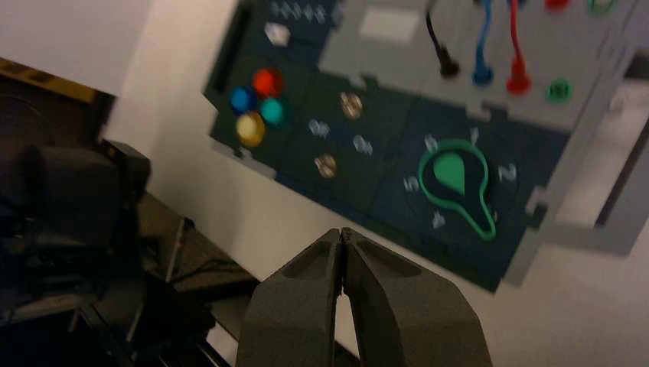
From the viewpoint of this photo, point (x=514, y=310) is 10 inches away.
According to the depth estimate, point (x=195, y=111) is 21 inches from the camera.
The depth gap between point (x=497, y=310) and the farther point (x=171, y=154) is 11 inches.
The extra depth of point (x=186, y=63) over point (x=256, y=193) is 6 inches.
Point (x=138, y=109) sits 25 inches from the camera.
